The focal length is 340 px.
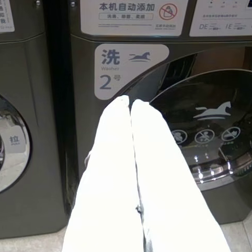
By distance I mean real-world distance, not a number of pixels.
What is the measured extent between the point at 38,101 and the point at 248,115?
1.738ft

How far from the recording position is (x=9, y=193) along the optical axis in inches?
40.98

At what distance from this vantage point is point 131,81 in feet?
2.493

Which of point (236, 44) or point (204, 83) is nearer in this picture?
point (236, 44)

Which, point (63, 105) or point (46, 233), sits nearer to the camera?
point (63, 105)

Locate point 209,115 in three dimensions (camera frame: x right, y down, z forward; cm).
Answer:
(20.8, -2.6, 89.4)

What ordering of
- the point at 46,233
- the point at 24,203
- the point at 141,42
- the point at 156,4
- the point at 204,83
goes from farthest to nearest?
1. the point at 46,233
2. the point at 24,203
3. the point at 204,83
4. the point at 141,42
5. the point at 156,4

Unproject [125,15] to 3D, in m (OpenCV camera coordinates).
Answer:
(-0.001, -0.201, 0.642)

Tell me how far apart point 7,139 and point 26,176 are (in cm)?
17.2

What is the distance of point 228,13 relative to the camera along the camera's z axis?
25.91 inches

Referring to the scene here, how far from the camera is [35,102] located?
80.1 cm

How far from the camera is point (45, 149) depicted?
936 mm

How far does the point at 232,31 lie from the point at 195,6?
10.1 cm

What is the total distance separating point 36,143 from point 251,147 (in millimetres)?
607

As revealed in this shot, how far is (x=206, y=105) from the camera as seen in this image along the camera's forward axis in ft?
2.842

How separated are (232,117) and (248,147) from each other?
0.154 meters

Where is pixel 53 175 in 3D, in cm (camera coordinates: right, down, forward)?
(-21.8, 14.9, 103.6)

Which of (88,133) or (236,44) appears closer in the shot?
(236,44)

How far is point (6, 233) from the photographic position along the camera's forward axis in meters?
1.221

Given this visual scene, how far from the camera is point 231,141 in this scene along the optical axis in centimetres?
99.0

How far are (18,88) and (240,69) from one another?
0.490 metres

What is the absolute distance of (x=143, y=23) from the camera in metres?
0.656

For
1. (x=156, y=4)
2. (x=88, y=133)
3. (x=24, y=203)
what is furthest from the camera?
(x=24, y=203)
